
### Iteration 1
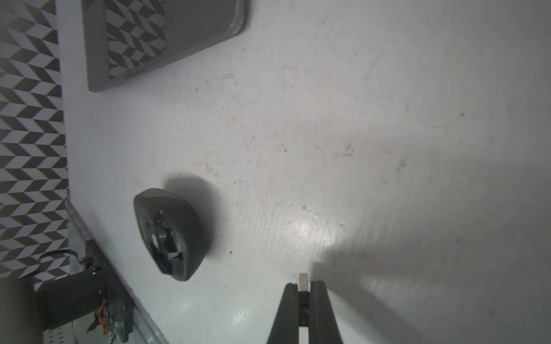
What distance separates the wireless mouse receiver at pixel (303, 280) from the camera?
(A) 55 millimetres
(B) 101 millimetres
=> (B) 101 millimetres
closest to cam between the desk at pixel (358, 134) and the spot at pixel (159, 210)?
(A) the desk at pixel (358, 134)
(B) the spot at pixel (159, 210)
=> (A) the desk at pixel (358, 134)
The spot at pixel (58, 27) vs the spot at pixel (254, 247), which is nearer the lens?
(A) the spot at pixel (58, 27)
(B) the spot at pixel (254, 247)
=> (B) the spot at pixel (254, 247)

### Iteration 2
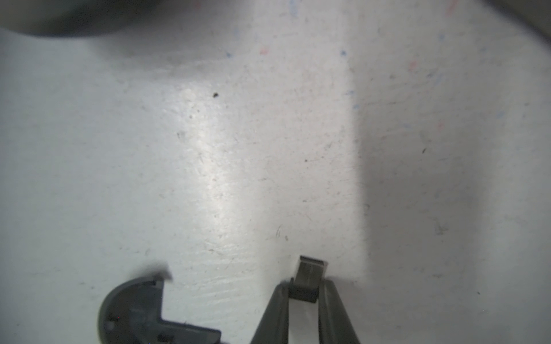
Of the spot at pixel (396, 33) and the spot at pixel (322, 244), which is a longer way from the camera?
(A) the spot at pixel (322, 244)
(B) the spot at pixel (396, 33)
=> (A) the spot at pixel (322, 244)
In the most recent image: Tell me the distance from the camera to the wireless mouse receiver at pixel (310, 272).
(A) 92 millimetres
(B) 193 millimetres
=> (A) 92 millimetres

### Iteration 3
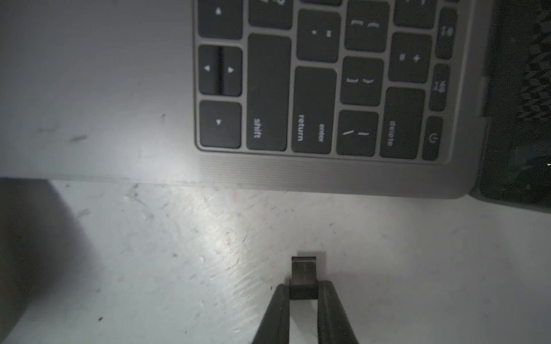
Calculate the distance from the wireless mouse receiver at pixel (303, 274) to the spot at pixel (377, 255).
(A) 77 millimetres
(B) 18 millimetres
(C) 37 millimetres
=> (C) 37 millimetres
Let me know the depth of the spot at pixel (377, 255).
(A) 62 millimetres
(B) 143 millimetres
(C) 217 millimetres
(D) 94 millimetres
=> (D) 94 millimetres

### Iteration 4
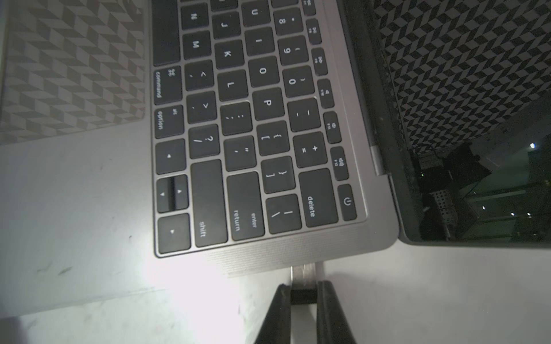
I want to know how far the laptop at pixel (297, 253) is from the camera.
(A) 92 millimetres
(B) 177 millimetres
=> (A) 92 millimetres
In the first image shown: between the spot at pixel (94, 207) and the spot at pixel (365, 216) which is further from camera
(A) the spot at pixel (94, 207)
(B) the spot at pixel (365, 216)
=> (A) the spot at pixel (94, 207)

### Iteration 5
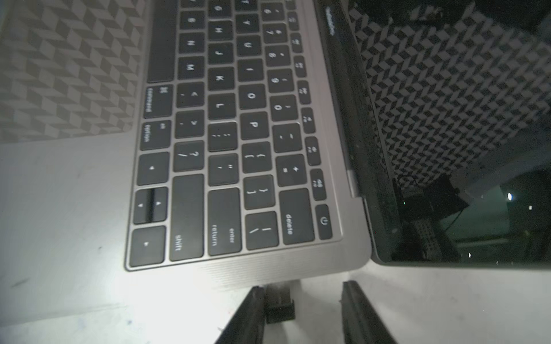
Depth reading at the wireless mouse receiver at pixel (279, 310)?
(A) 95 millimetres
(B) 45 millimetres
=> (A) 95 millimetres
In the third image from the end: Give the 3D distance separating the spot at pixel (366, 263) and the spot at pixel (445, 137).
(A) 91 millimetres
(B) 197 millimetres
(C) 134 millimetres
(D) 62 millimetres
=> (D) 62 millimetres
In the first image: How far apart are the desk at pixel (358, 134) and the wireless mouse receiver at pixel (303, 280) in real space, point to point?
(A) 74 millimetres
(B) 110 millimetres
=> (A) 74 millimetres
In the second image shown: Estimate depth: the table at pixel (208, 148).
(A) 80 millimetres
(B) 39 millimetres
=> (A) 80 millimetres
